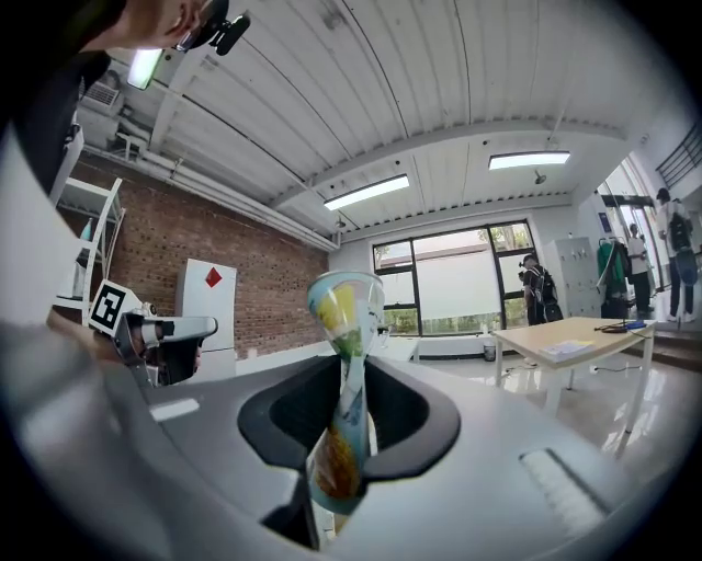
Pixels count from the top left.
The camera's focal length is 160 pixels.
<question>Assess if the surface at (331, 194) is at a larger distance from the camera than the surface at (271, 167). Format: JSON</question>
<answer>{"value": true}</answer>
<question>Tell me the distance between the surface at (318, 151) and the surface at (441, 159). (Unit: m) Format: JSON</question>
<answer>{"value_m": 1.55}</answer>
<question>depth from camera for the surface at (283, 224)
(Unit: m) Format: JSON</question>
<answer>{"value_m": 2.53}</answer>
